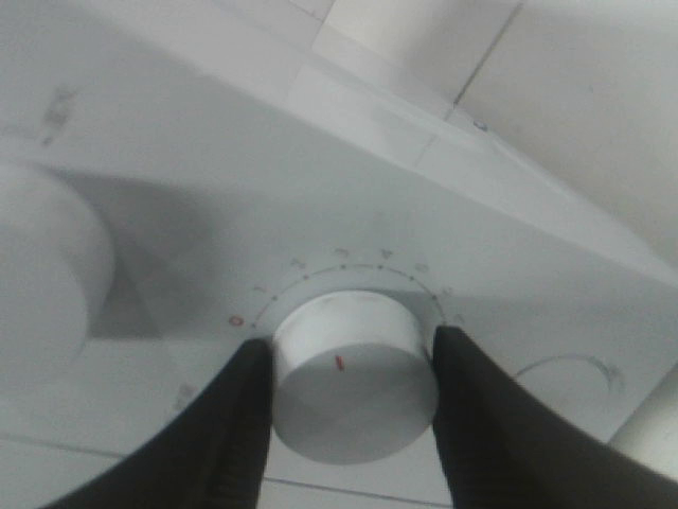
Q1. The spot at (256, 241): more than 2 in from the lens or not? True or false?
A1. true

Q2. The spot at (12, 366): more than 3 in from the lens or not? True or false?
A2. true

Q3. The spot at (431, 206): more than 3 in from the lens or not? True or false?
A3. true

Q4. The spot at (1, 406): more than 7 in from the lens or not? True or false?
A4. false

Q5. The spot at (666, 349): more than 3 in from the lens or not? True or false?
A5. true

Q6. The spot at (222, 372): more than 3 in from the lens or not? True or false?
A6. true

